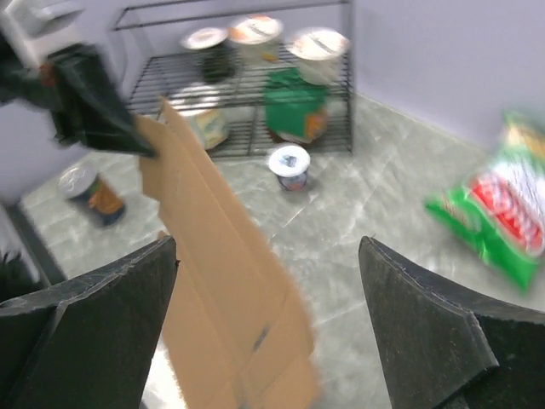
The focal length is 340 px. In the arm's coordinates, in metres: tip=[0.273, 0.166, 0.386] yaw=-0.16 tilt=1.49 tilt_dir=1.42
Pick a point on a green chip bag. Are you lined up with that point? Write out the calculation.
Green chip bag: pixel (495, 210)
Where the gripper would land if lowered straight down: (310, 374)
Error right in the picture ≈ 0.264 m
Error up in the picture ≈ 0.184 m
Picture right, in the arm's axes = (cos(yaw), sin(yaw)) = (cos(-0.16), sin(-0.16)) = (0.987, -0.159)
Picture up, in the arm's axes = (-sin(yaw), cos(yaw)) = (0.159, 0.987)
Move = error right × picture right + error up × picture up = 0.264 × (0.987, -0.159) + 0.184 × (0.159, 0.987) = (0.290, 0.140) m
New position = tip + move = (0.273, 0.166) + (0.290, 0.140) = (0.563, 0.306) m
Length of the move = √(0.290² + 0.140²) = 0.322 m
Lined up (within 0.02 m)? 0.322 ≥ 0.02, so no
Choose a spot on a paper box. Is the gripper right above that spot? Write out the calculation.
Paper box: pixel (237, 331)
Where the gripper would land if lowered straight down: (310, 374)
Error right in the picture ≈ -0.054 m
Error up in the picture ≈ 0.006 m
Picture right, in the arm's axes = (cos(yaw), sin(yaw)) = (cos(-0.16), sin(-0.16)) = (0.987, -0.159)
Picture up, in the arm's axes = (-sin(yaw), cos(yaw)) = (0.159, 0.987)
Move = error right × picture right + error up × picture up = -0.054 × (0.987, -0.159) + 0.006 × (0.159, 0.987) = (-0.052, 0.015) m
New position = tip + move = (0.273, 0.166) + (-0.052, 0.015) = (0.221, 0.181) m
Length of the move = √((-0.052)² + 0.015²) = 0.054 m
Lined up (within 0.02 m)? 0.054 ≥ 0.02, so no
